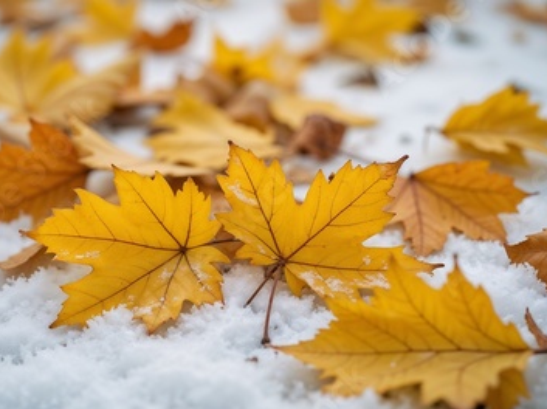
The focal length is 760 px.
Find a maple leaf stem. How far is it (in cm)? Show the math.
Position in the image: (270, 309)
Endpoints: (264, 344), (278, 267)
Apparent span = √((278 - 264)² + (344 - 267)²) = 78 px
Actual span ≈ 3.4 cm
Distance from the camera = focal length × actual span / apparent span = 760 × 3.4 / 78 = 33.1 cm
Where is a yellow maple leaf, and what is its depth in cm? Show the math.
Position in the image: (419, 344)
Endpoints: (279, 347), (530, 354)
Apparent span = √((530 - 279)² + (354 - 347)²) = 251 px
Actual span ≈ 9.9 cm
Distance from the camera = focal length × actual span / apparent span = 760 × 9.9 / 251 = 30.0 cm
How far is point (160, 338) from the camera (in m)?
0.337
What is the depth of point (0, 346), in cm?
34.3
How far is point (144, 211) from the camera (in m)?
0.344
